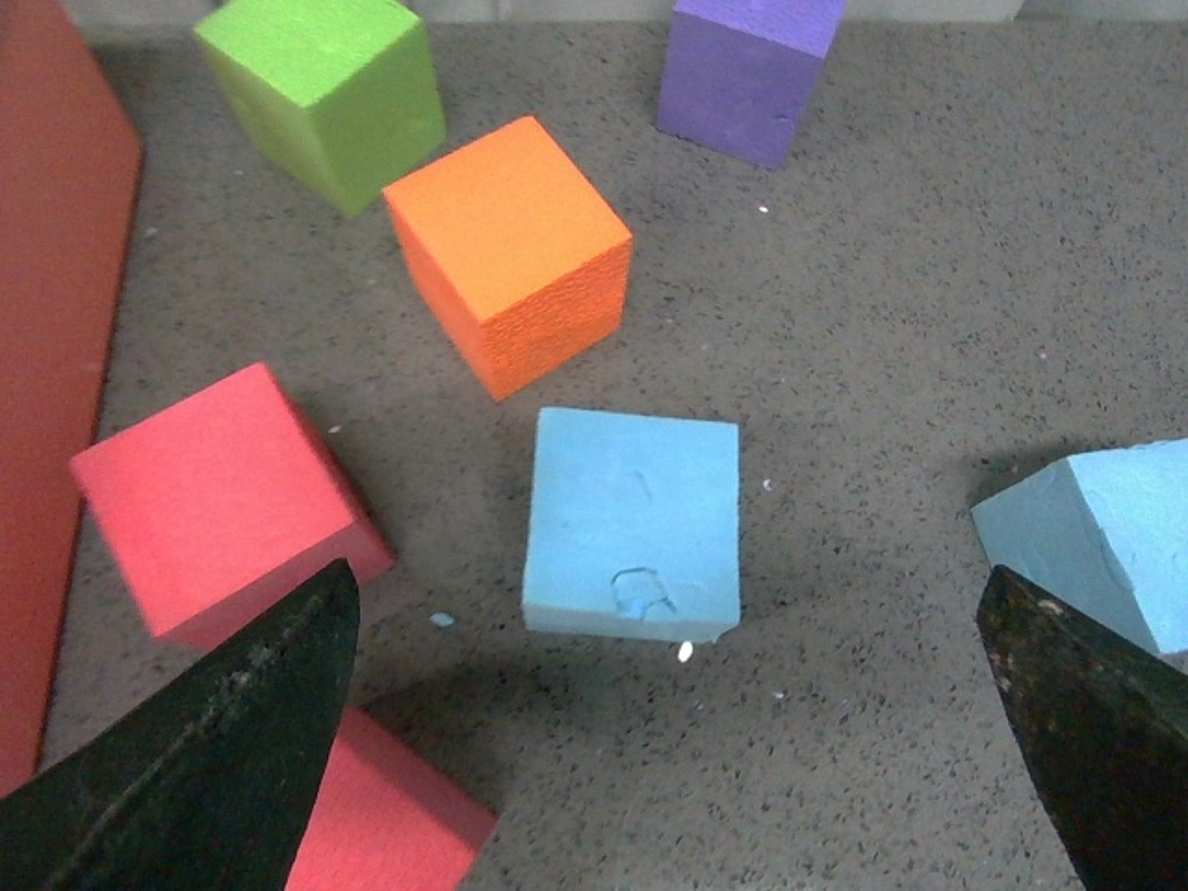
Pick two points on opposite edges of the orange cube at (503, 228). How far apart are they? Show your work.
Physical span ≈ 8.2 cm
Edges: (455, 151), (580, 350)
Apparent span = sqrt((580 - 455)^2 + (350 - 151)^2) = 235 px
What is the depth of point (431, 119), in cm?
30.9
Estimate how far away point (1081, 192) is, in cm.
34.1
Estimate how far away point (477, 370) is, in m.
0.269
